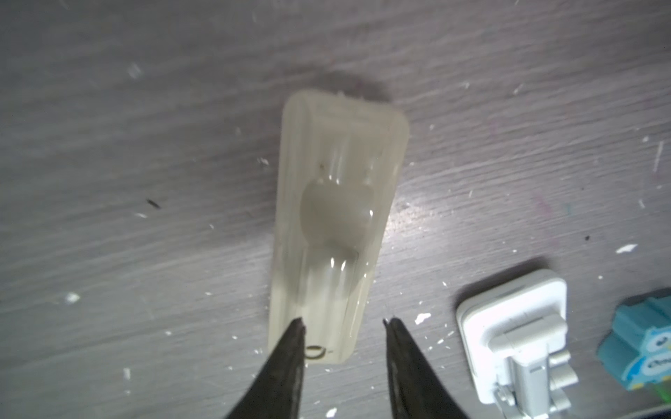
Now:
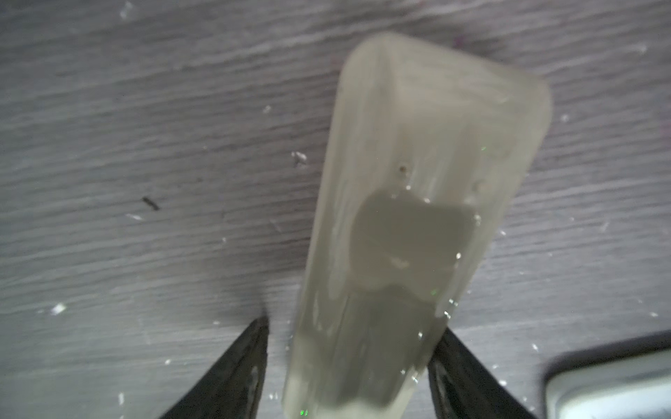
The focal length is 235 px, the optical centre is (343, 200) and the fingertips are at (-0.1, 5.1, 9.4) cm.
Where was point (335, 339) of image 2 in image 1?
[296, 283]
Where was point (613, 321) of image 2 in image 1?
[490, 258]
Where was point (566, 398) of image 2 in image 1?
[465, 315]
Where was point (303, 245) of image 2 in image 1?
[271, 225]
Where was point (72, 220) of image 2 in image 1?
[87, 222]
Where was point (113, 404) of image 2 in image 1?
[120, 380]
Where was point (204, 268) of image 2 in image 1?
[197, 250]
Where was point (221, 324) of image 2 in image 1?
[212, 294]
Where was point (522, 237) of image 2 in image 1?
[421, 206]
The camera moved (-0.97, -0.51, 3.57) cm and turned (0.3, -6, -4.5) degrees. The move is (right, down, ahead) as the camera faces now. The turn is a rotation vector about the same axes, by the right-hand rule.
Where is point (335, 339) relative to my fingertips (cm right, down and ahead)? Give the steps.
Match in image 1: (296, 283)
Lens distortion: small
With the camera's turn undone = (296, 283) rotated by (-0.3, 6, 4.5) degrees = (315, 280)
Parallax in y = 280 - 339 = -59 px
Pixels from centre = 280 - 200 = 80 px
Depth = (focal length * move down - pixels from centre * move ahead) / parallax = (235 * (-0.51) - 80 * 3.57) / (-59) = (-119.85 - 285.6) / (-59) = -405.45 / (-59) = 6.9 cm
Right of the camera ~ -0.2 cm
Down from the camera ~ 3.8 cm
From the fingertips = (right, down, depth) - fingertips = (-0.2, 3.8, 6.9) - (-0.1, 5.1, 9.4) = (-0.1, -1.3, -2.5) cm
Is that point where the fingertips would close? no
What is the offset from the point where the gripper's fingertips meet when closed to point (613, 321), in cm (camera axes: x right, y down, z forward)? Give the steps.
Match in image 1: (490, 258)
Lens distortion: small
With the camera's turn undone = (490, 258) rotated by (-0.3, 6, 4.5) degrees = (521, 277)
Parallax in x = 521 - 613 = -92 px
Pixels from centre = 521 - 343 = 178 px
Depth = (focal length * move right - pixels from centre * move ahead) / parallax = (235 * (-0.97) - 178 * 3.57) / (-92) = (-227.95 - 635.46) / (-92) = -863.41 / (-92) = 9.4 cm
Right of the camera ~ 10.8 cm
Down from the camera ~ 4.6 cm
From the fingertips = (right, down, depth) - fingertips = (10.8, 4.6, 9.4) - (-0.1, 5.1, 9.4) = (10.9, -0.5, 0.0) cm
Is that point where the fingertips would close? no
